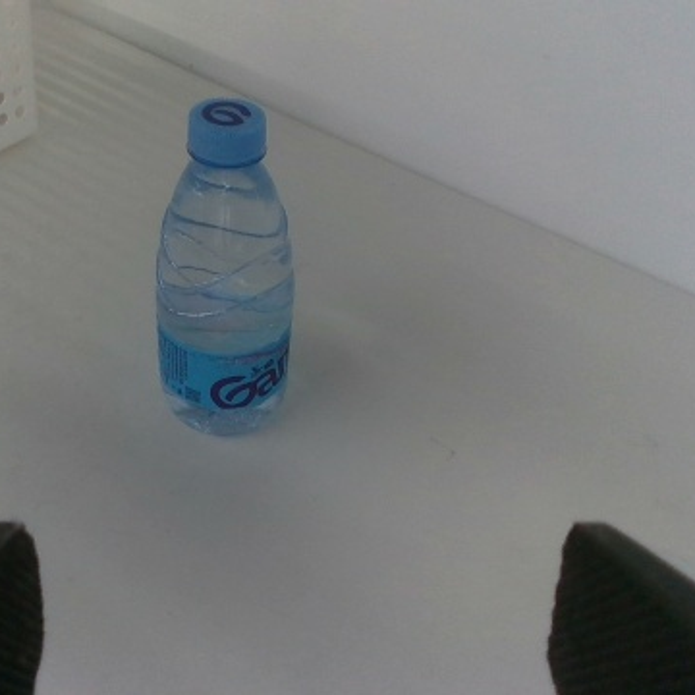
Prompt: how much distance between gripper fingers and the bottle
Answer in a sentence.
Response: It's 257 mm.

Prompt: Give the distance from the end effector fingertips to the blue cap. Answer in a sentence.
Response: I estimate 255 mm.

